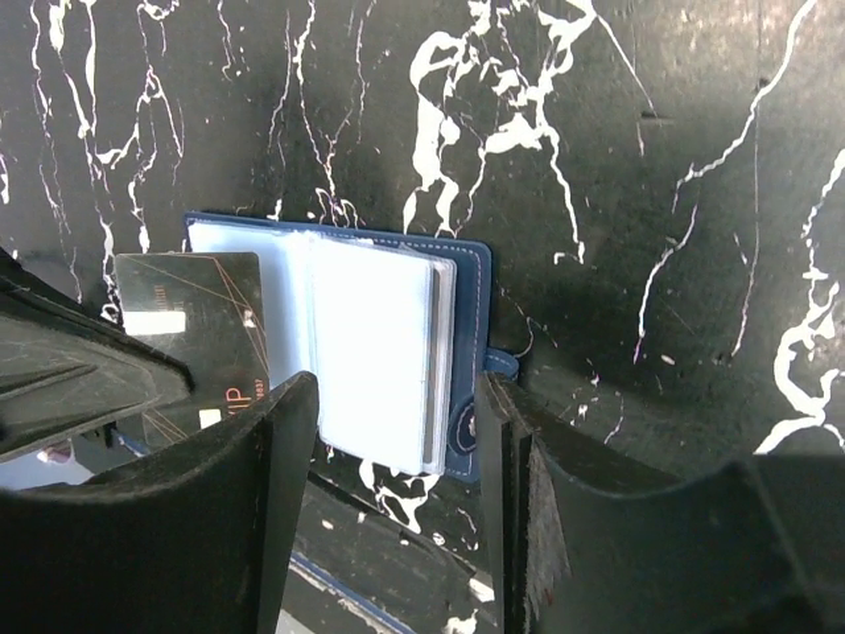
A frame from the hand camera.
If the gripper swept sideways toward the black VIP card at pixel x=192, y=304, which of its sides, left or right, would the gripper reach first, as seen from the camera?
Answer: Right
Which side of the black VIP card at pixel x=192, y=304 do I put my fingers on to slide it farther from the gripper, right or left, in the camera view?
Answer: Right
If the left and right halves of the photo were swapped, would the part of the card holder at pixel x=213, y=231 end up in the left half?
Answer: No
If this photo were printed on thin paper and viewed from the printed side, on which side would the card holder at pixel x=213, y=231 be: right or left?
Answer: Left
